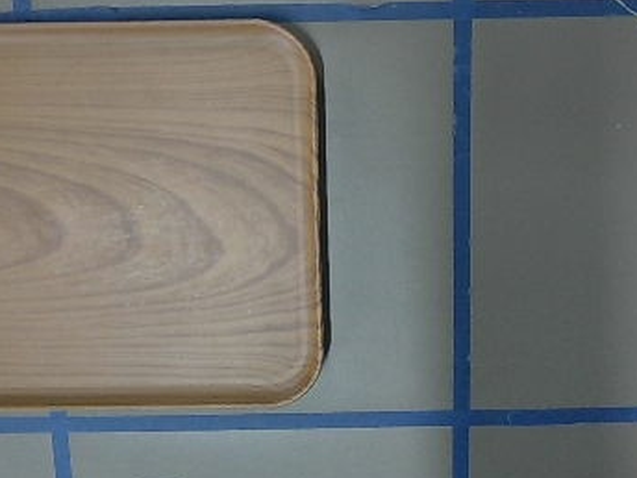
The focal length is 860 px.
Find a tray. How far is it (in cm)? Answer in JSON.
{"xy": [36, 213], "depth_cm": 49.2}
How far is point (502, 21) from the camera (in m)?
0.472
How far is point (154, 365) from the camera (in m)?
0.509
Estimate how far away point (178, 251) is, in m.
0.496
